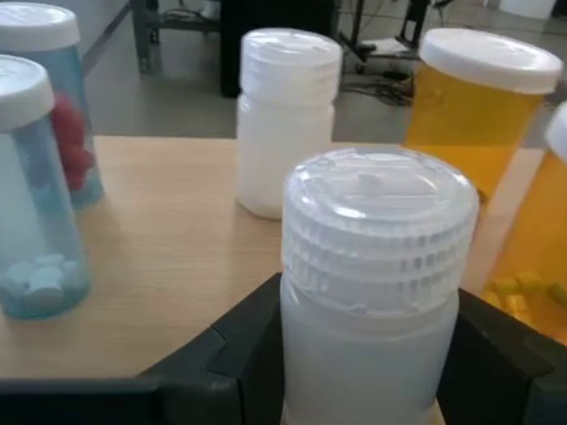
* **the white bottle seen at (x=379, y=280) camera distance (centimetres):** 6.5
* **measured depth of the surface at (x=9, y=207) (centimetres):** 10.0
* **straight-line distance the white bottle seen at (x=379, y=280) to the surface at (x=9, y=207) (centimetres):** 8.5
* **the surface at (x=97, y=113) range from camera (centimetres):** 217.9
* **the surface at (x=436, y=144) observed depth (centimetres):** 14.5
